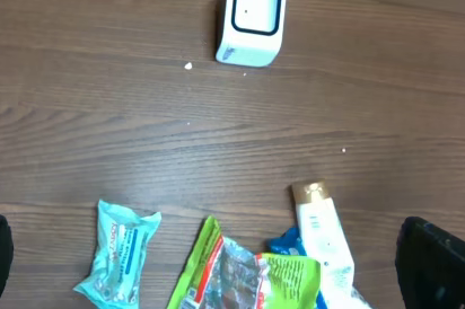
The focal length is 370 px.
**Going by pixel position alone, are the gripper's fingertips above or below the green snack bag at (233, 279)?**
above

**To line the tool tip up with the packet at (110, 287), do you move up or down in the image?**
down

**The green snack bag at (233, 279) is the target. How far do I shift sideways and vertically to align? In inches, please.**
right by 1.6in, then down by 12.3in

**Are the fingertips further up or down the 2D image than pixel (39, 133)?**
down

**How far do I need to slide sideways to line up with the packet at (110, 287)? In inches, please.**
left by 4.0in

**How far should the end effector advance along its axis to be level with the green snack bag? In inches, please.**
9.3in

